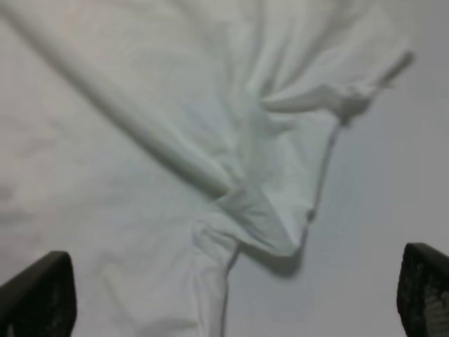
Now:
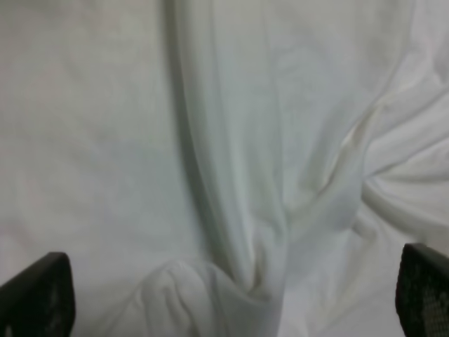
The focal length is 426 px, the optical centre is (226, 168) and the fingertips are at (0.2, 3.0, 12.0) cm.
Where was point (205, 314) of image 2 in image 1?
[237, 229]
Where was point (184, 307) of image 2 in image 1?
[224, 234]
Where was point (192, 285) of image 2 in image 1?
[216, 219]
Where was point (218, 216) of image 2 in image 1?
[196, 171]
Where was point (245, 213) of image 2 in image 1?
[206, 157]
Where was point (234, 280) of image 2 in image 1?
[227, 192]
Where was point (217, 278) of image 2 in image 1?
[222, 202]
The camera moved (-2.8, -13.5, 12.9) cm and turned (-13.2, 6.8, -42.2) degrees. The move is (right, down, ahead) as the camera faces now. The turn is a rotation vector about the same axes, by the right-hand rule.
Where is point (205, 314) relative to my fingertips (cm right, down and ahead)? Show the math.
In image 1: (237, 229)
Lens distortion: small
Without the rotation = (237, 229) rotated by (13.2, -6.8, 42.2) degrees = (181, 113)
Disparity in y = 113 - 314 = -201 px
Pixels from centre = 113 - 168 = -55 px
Depth = (focal length · move down - pixels from centre · move ahead) / disparity = (426 · (-13.5) - (-55) · 12.9) / (-201) = (-5751 - (-709.5)) / (-201) = -5041.5 / (-201) = 25.1 cm
Right of the camera = (x - centre x) · depth / focal length = (205 - 226) · 25.1 / 426 = -1.2 cm
Down from the camera = (y - centre y) · depth / focal length = (314 - 168) · 25.1 / 426 = 8.6 cm
Offset = (right, down, depth) - fingertips = (-1.2, 8.6, 25.1) - (0.2, 3.0, 12.0) = (-1.4, 5.6, 13.1) cm
Between the fingers? no
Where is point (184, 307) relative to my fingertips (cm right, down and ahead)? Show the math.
In image 1: (224, 234)
Lens distortion: small
Without the rotation = (224, 234) rotated by (13.2, -6.8, 42.2) degrees = (168, 107)
Disparity in y = 107 - 307 = -200 px
Pixels from centre = 107 - 168 = -61 px
Depth = (focal length · move down - pixels from centre · move ahead) / disparity = (426 · (-13.5) - (-61) · 12.9) / (-200) = (-5751 - (-786.9)) / (-200) = -4964.1 / (-200) = 24.8 cm
Right of the camera = (x - centre x) · depth / focal length = (184 - 226) · 24.8 / 426 = -2.4 cm
Down from the camera = (y - centre y) · depth / focal length = (307 - 168) · 24.8 / 426 = 8.1 cm
Offset = (right, down, depth) - fingertips = (-2.4, 8.1, 24.8) - (0.2, 3.0, 12.0) = (-2.6, 5.1, 12.8) cm
Between the fingers? no
